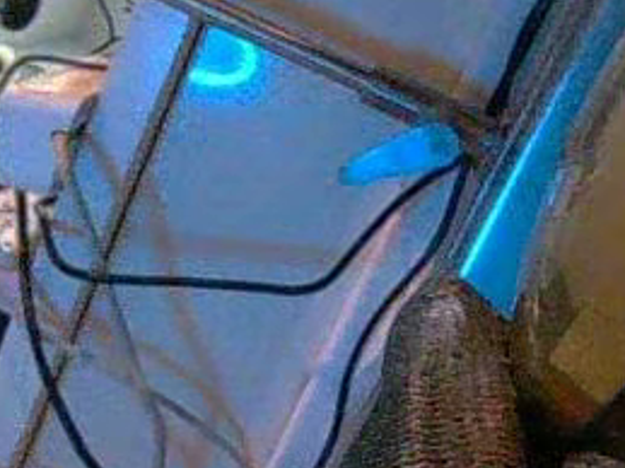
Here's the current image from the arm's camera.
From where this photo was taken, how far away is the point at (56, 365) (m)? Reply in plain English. The point at (56, 365) lies at roughly 0.658 m from the camera.
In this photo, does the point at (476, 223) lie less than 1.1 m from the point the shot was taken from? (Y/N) Y
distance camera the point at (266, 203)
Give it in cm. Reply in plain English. From where the picture was taken, the point at (266, 203) is about 62.3 cm away.
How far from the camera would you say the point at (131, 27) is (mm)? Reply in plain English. The depth of the point at (131, 27) is 583 mm.
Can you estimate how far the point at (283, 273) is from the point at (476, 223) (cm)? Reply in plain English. The point at (283, 273) lies at a distance from the point at (476, 223) of about 15.9 cm.
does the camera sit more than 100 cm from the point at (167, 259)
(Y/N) N
